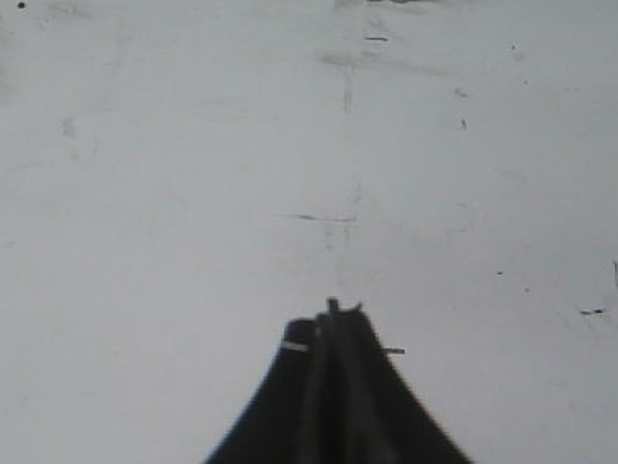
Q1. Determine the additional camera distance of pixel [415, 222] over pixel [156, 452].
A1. I'd say 68 mm.

